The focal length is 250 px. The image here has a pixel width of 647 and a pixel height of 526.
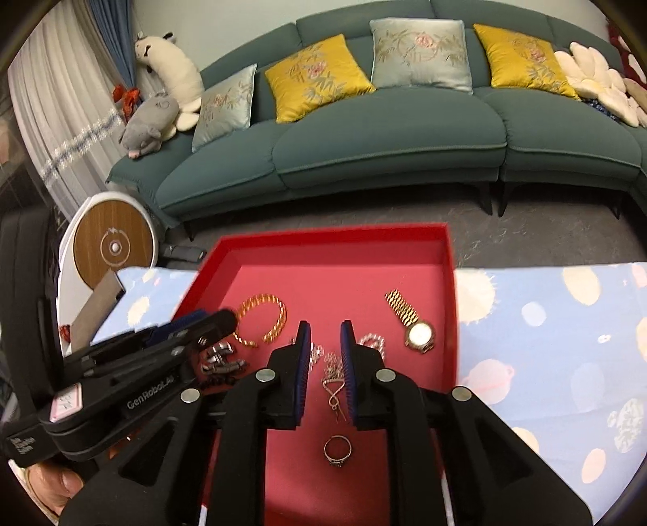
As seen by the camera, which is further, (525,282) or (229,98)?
(229,98)

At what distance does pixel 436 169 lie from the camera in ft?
1.983

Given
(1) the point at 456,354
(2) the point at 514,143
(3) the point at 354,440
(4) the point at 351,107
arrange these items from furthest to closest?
(4) the point at 351,107 > (2) the point at 514,143 > (3) the point at 354,440 > (1) the point at 456,354

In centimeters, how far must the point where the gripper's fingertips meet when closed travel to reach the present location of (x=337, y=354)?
7.0

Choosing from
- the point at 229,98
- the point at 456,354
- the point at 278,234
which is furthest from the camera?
the point at 229,98

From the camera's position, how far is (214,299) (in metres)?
0.257

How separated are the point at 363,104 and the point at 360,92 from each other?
0.179 meters

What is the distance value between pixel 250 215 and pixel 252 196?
1.269 ft

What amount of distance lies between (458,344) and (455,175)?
66.2 centimetres

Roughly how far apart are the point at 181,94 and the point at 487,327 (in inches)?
71.73

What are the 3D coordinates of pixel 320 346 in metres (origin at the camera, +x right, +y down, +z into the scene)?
(-0.002, 0.069, 0.197)

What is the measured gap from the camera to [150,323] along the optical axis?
0.288m

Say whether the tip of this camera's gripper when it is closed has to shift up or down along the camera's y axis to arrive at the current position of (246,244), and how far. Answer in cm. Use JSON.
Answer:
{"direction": "up", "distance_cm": 5.6}

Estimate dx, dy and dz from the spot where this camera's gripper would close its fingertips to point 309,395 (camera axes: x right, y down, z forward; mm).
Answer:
(-12, 65, 41)

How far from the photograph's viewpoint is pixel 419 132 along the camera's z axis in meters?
0.546

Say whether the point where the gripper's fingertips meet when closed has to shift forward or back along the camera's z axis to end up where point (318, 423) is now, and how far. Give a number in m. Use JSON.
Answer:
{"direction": "forward", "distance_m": 0.024}

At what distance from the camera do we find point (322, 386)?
17.3cm

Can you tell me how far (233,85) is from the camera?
943 millimetres

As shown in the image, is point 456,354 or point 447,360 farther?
point 447,360

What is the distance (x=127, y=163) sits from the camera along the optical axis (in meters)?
0.892

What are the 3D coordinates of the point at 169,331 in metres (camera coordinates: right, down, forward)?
(-0.109, 0.049, 0.147)

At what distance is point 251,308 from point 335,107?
31.19 inches

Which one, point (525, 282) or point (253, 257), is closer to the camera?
point (525, 282)

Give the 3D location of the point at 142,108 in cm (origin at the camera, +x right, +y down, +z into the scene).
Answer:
(-94.7, -80.6, 84.9)

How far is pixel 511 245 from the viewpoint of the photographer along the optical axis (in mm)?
616

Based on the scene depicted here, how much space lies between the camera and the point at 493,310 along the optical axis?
0.165m

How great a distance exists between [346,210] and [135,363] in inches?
37.63
